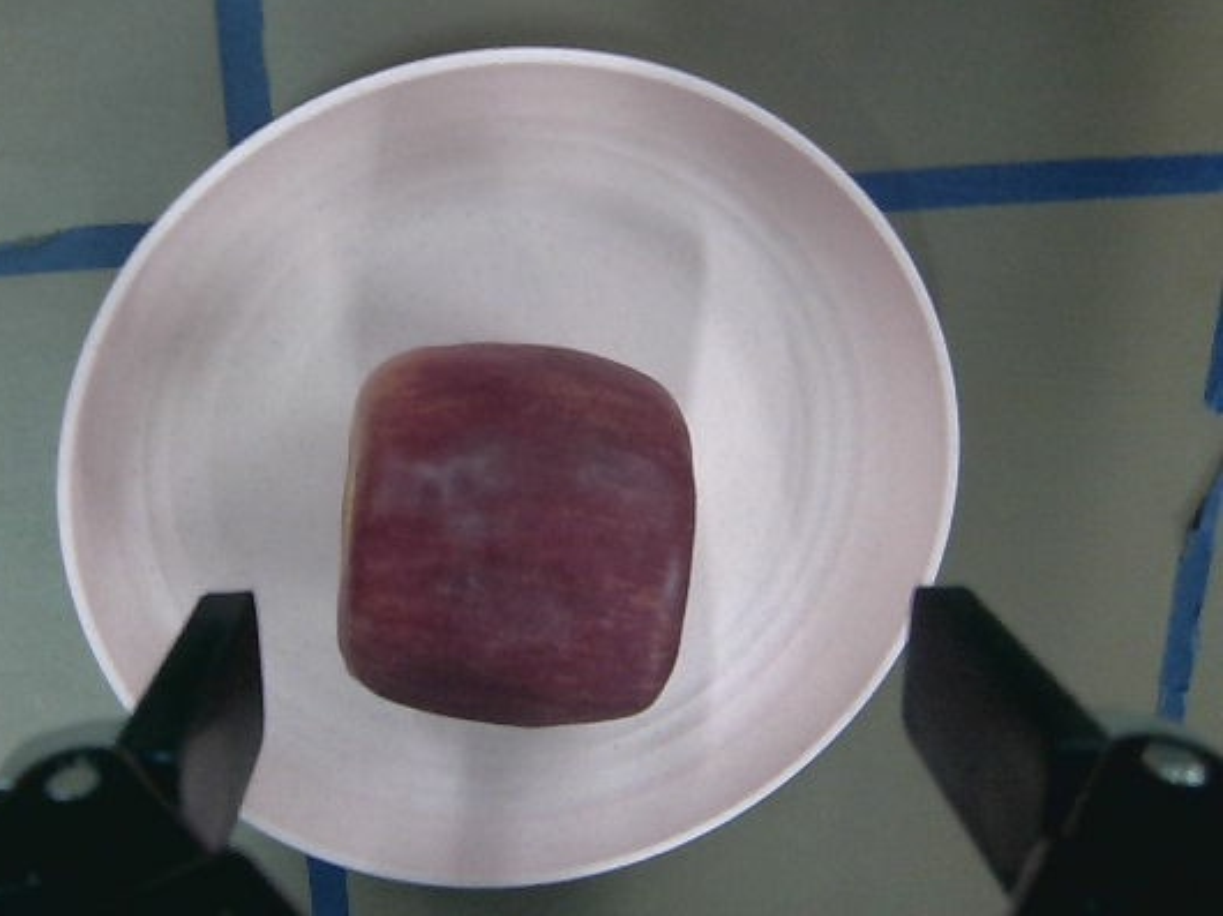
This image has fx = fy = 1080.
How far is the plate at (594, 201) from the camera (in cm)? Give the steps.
True span ~ 19.4 cm
Opposite edges: (208, 171), (813, 754)
Apparent span = sqrt((813 - 208)**2 + (754 - 171)**2) = 840 px
Distance from the camera = focal length * true span / apparent span = 1080 * 19.4 / 840 = 24.9 cm
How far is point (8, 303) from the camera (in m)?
0.24
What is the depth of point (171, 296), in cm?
22.3
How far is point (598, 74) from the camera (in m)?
0.22
